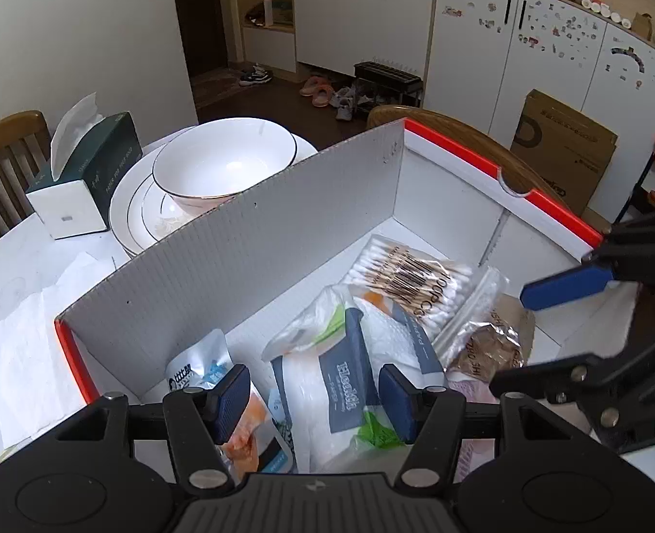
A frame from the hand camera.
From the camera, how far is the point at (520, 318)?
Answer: Around 0.222 m.
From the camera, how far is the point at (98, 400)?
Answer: Around 0.083 m.
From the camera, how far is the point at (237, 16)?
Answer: Around 2.276 m.
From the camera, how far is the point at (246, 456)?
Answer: Around 0.179 m.
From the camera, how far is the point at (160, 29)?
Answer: Around 0.853 m.
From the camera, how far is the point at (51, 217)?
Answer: Around 0.308 m.
